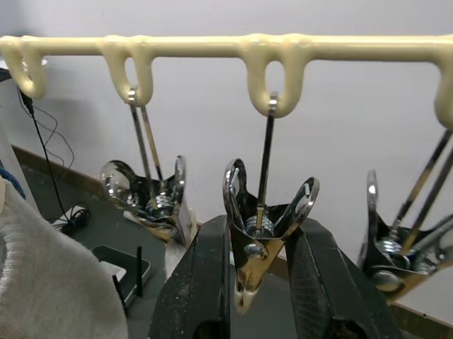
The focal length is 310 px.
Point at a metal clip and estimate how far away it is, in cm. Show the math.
Position in the image: (261, 227)
Opposite edges: (222, 182), (295, 228)
Size in the image = sqrt((295 - 222)^2 + (228 - 182)^2) = 86 px
Real size: about 2.7 cm
Distance = focal length * real size / size in the image = 310 * 2.7 / 86 = 9.7 cm
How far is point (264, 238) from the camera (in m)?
0.091
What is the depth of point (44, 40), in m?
0.124
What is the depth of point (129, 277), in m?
0.999
